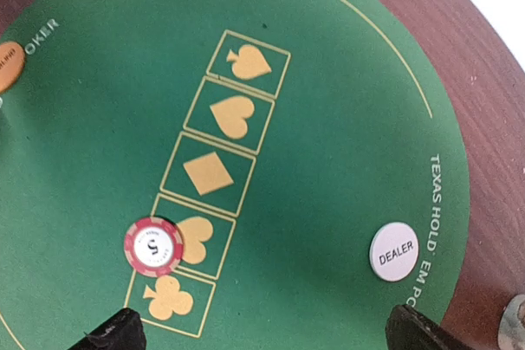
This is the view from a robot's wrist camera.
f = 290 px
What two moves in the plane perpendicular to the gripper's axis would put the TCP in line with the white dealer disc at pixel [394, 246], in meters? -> Right 0.10 meters; down 0.05 meters
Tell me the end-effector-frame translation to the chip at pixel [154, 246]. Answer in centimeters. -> Left 7 centimeters; down 3 centimeters; forward 8 centimeters
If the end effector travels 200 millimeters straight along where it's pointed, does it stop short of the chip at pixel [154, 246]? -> Nope
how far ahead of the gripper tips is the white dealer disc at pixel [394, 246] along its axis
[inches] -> 4 inches
